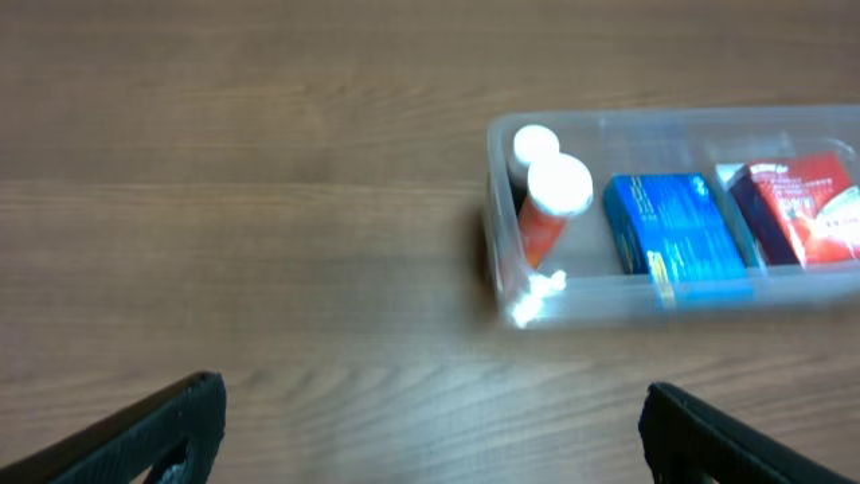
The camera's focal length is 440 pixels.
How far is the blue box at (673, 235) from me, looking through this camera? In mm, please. That's 342 millimeters.
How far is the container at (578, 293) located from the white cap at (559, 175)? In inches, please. Roughly 2.7 inches.
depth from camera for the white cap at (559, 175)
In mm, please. The camera is 231 millimeters from the white cap at (559, 175).
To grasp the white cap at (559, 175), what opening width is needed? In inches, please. roughly 1.3 inches
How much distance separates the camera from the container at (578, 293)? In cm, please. 24.9 centimeters from the camera.
